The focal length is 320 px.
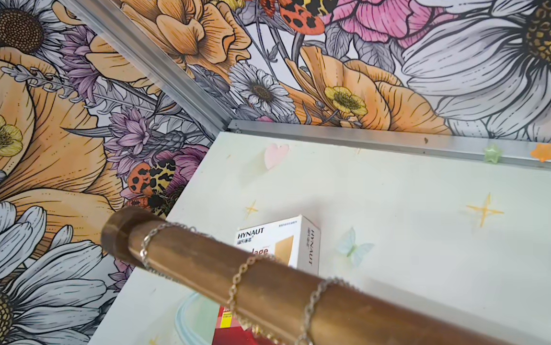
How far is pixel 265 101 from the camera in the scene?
22.76 inches

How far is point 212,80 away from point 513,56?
0.492 meters

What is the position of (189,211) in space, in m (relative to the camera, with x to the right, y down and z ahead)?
(-0.143, 0.064, 0.610)

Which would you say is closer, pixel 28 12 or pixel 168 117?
pixel 28 12

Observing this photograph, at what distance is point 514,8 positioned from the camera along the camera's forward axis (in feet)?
0.691

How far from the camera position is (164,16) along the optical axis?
20.03 inches

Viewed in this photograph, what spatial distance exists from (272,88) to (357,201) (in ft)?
0.761

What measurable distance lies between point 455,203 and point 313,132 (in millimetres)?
259

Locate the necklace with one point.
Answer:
[311,310]

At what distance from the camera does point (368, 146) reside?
43.1 cm

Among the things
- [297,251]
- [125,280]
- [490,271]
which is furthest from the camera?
[125,280]

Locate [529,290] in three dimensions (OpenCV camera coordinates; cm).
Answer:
(21.7, 9.4, 23.8)

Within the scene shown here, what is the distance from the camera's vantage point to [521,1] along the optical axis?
8.04 inches

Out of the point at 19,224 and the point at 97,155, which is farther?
the point at 97,155

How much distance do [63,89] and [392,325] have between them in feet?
2.091

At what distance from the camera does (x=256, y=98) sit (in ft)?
1.915

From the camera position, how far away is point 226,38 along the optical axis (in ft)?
1.563

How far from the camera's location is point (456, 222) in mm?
303
